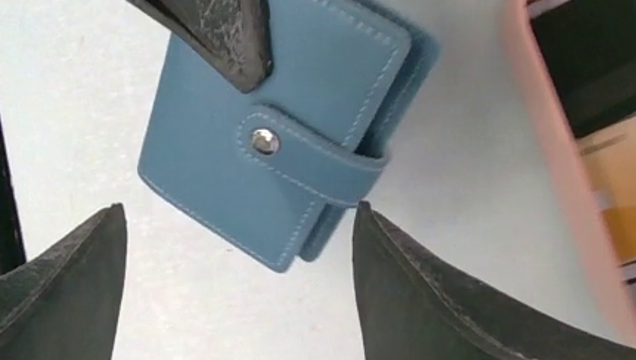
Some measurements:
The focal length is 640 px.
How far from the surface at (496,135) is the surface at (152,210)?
16.1 centimeters

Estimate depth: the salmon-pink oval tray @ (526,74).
26.2 centimeters

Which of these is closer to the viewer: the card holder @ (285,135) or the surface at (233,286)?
the card holder @ (285,135)

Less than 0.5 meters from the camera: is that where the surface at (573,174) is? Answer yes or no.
yes

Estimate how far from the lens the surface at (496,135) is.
29.2 centimeters

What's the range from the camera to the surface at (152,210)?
29.6 centimeters

